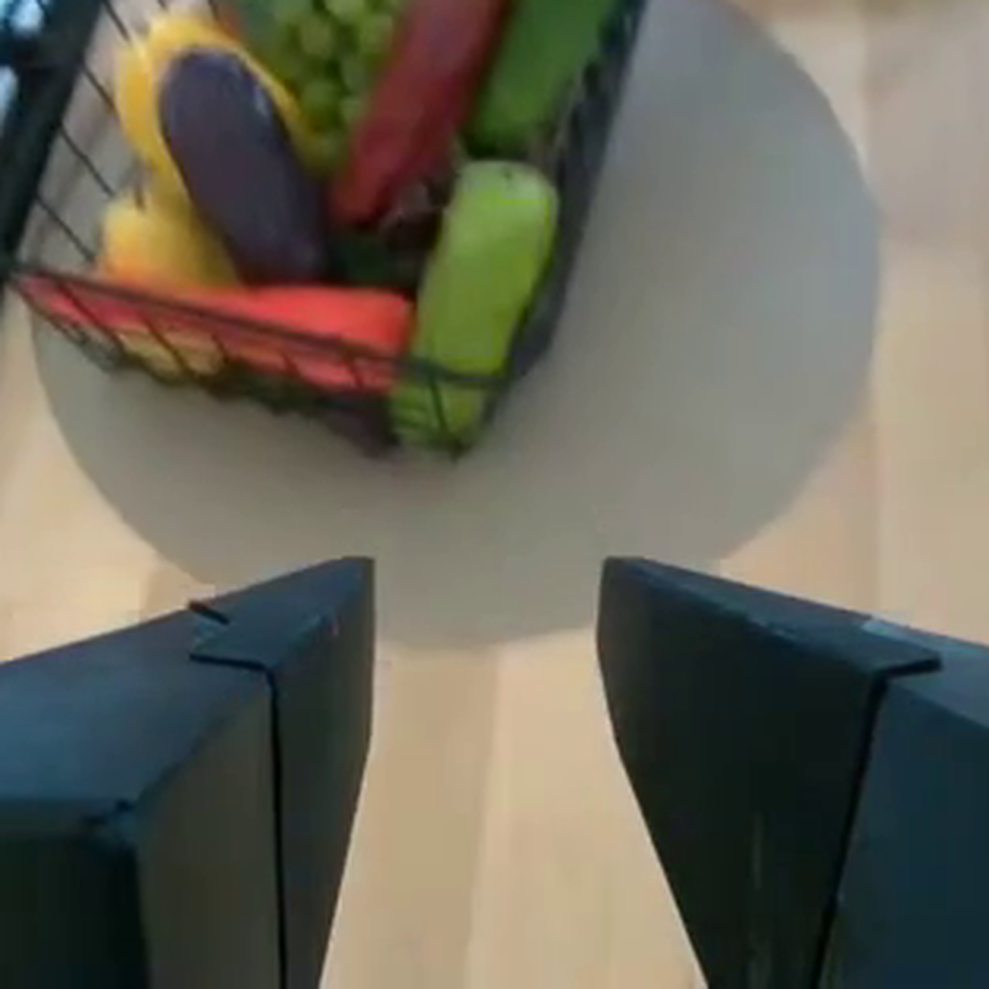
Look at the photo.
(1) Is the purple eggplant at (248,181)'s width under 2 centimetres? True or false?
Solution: false
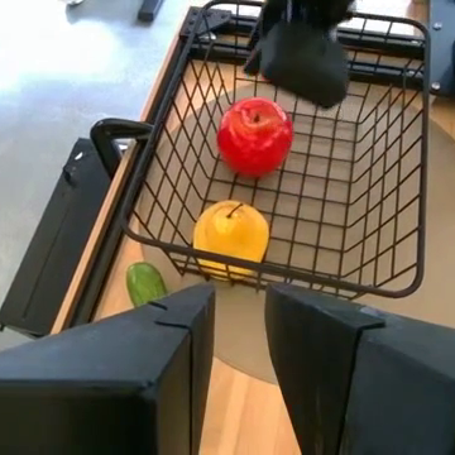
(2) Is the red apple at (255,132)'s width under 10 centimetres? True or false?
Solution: true
